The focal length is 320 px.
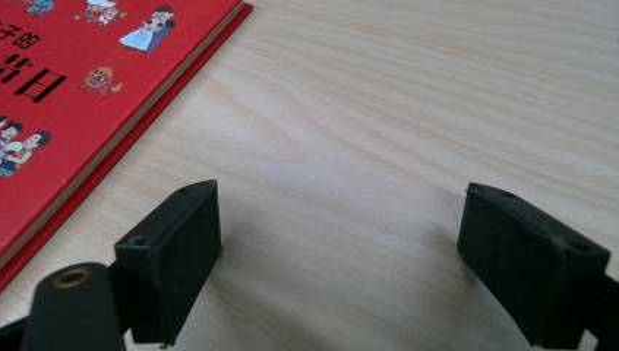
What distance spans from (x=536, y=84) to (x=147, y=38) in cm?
17.0

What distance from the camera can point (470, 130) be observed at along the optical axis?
0.125 m

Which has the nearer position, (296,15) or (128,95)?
(128,95)

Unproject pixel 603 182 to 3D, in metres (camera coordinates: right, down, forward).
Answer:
(0.106, 0.002, 0.114)

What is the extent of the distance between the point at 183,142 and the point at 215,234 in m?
0.053

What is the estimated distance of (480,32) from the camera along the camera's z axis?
6.09 inches

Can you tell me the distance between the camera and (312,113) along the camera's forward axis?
12.9 cm

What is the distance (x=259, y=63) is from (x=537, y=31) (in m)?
0.137

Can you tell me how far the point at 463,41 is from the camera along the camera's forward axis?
0.497ft

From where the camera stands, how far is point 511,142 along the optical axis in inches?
4.82

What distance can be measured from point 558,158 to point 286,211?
0.340 ft

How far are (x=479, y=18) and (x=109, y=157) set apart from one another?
0.181 m

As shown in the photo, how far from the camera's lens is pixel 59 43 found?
133 mm

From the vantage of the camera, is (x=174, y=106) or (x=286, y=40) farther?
(x=286, y=40)

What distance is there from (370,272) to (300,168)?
43 millimetres

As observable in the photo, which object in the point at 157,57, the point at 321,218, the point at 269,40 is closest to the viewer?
the point at 321,218

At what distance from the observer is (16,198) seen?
0.323 ft

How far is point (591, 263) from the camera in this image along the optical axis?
5.8 cm

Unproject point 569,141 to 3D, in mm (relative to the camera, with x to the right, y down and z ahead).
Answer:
(101, -13, 123)

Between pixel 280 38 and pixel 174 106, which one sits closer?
pixel 174 106

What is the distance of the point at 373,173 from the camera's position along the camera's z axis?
0.115 meters

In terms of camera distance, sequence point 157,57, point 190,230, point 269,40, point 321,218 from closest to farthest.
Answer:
point 190,230 < point 321,218 < point 157,57 < point 269,40

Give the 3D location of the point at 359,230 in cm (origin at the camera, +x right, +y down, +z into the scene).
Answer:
(1.6, 1.8, 10.5)
